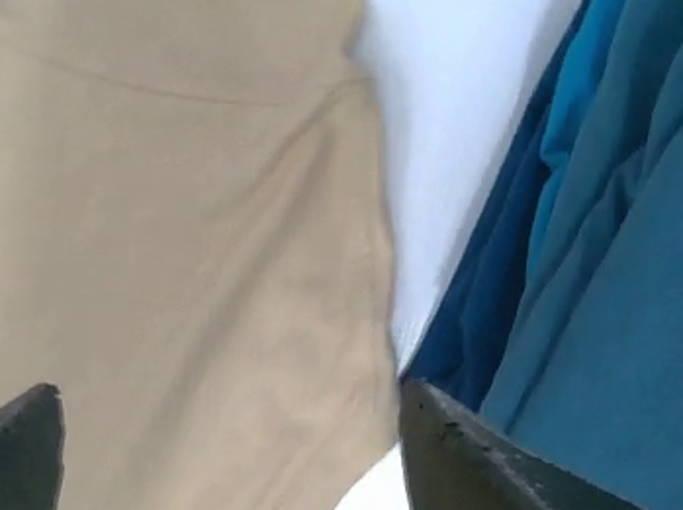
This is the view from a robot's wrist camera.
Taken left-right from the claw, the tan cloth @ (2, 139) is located 9.9cm left.
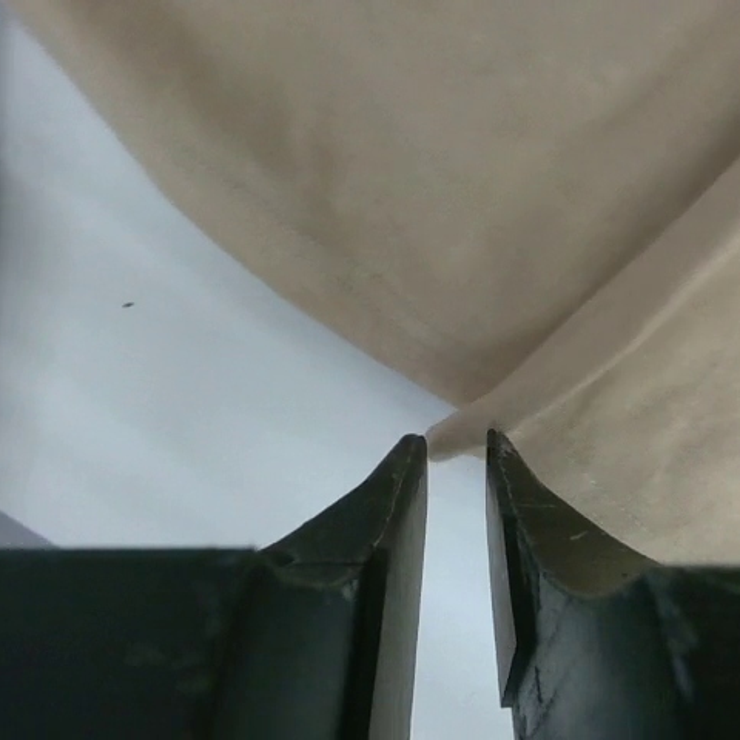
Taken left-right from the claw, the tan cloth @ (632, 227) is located 3.8cm right.
